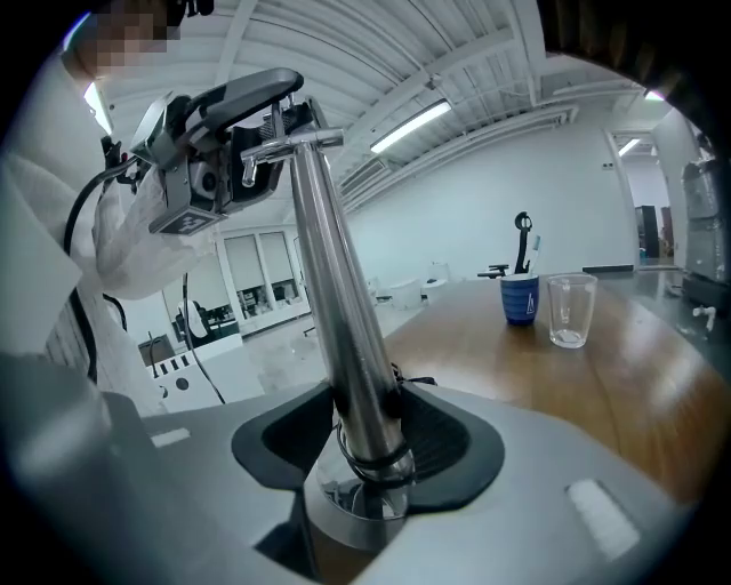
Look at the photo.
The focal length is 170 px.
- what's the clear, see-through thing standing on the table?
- an empty drinking glass
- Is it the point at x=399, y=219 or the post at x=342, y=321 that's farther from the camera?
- The point at x=399, y=219
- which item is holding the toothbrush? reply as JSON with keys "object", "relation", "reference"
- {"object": "toothbrush", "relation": "in", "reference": "blue cup"}
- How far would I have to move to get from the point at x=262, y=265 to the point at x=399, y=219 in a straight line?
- About 343 centimetres
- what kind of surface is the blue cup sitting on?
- a brown wooden tabletop
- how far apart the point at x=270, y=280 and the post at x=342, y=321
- About 469 centimetres
